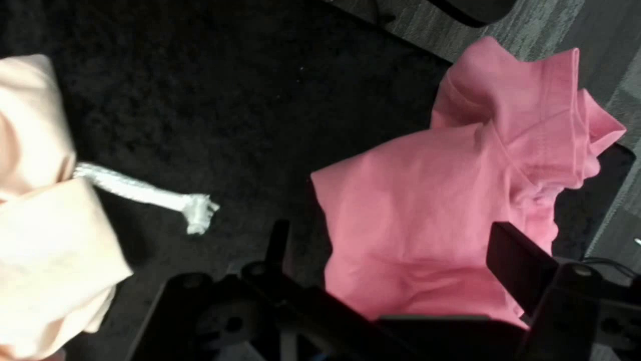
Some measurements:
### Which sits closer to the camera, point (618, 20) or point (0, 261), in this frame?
Point (0, 261)

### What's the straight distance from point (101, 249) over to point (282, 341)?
18.3 centimetres

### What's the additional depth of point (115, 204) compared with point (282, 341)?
15.6 centimetres

